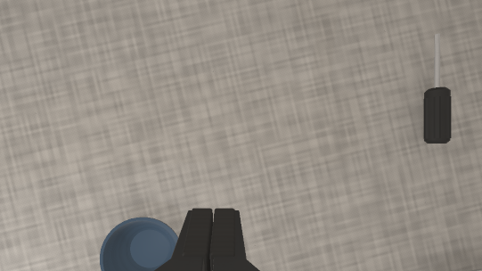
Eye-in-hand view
Is the bowl seen at [136, 248] leftward or rightward of the gripper?
a. left b. right
a
What's the approach-axis offset to the screwdriver seen at [437, 105] from the fingertips?
a. 1.9 inches b. 7.1 inches c. 1.0 inches d. 3.7 inches
b
What's the distance from the claw tips to the spot at pixel [170, 116]?
a. 16.2 inches b. 7.7 inches c. 3.7 inches d. 33.9 inches
b
By how much, and which way, is the screwdriver seen at [437, 105] off to the side of the gripper?
a. 8.4 inches to the left b. 8.4 inches to the right
b
State the lateral offset of the spot at pixel [167, 13] with respect to the gripper tips.
a. 2.5 inches to the left b. 2.5 inches to the right
a
What advance is still needed to bring the fingertips level with the bowl seen at [136, 248]?
a. 14.2 inches b. 2.7 inches c. 8.1 inches d. 4.6 inches
d
